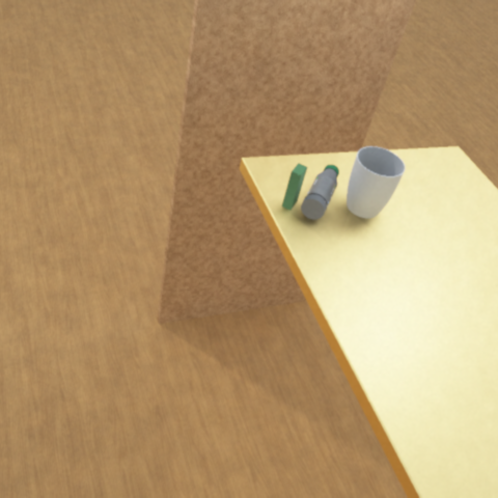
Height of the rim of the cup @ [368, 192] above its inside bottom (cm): 10
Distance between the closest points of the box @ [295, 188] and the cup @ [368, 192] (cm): 8
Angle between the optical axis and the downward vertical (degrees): 47
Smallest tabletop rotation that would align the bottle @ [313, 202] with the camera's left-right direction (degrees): 69
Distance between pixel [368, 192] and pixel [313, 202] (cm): 10
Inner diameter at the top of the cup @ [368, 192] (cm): 8
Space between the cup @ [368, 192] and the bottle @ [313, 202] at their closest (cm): 2
